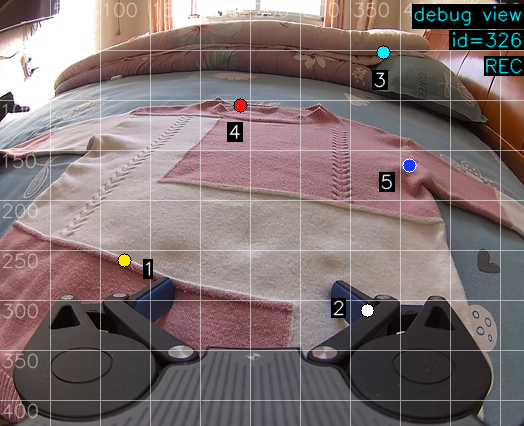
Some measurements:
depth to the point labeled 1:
15.2 cm
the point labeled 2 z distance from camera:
9.0 cm
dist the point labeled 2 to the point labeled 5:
24.3 cm
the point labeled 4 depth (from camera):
41.2 cm
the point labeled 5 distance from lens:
25.1 cm
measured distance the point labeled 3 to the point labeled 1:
100.1 cm
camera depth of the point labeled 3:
63.6 cm
